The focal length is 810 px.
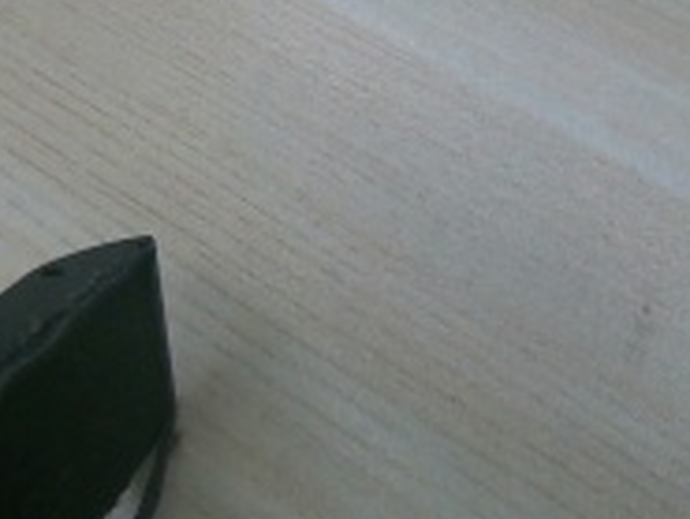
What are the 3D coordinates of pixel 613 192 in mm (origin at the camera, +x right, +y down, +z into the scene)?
(37, -9, 106)

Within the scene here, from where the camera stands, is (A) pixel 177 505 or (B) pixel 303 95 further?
(B) pixel 303 95

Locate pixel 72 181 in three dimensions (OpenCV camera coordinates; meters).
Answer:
(-0.037, -0.011, 0.119)

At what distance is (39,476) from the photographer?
69 millimetres

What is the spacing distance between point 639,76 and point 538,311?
40mm

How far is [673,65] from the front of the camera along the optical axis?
113 mm

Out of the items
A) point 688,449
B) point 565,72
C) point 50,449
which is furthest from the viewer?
point 565,72

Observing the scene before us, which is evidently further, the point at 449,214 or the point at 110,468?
the point at 449,214

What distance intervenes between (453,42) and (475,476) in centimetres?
6.3

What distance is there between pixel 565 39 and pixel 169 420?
0.076 metres

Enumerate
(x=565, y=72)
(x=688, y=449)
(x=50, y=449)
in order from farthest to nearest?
(x=565, y=72) > (x=688, y=449) > (x=50, y=449)

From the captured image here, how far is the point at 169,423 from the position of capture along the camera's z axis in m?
0.101

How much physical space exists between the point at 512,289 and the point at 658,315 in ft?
0.062

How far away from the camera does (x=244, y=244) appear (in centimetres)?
11.1

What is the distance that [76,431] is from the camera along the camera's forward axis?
73 mm

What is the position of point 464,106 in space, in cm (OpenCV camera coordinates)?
(1.7, -2.2, 11.5)

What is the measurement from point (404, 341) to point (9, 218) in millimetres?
57

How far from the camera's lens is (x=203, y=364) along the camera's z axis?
4.16 inches

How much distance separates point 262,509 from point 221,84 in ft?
0.199

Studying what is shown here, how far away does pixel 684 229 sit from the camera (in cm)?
10.2

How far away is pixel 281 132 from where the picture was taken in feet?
0.386

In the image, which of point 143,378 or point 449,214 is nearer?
point 143,378

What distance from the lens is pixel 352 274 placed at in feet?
0.352
